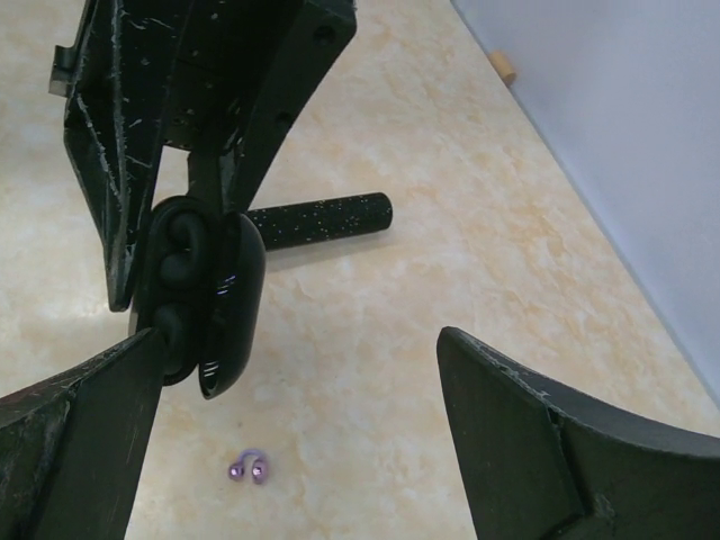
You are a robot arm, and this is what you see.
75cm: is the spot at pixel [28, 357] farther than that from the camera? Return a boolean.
false
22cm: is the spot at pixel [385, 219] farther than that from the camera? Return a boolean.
true
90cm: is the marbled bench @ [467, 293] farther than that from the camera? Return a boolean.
false
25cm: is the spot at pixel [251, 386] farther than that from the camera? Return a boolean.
true
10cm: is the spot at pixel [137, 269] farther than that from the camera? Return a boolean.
true
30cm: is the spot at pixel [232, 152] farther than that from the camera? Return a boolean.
false
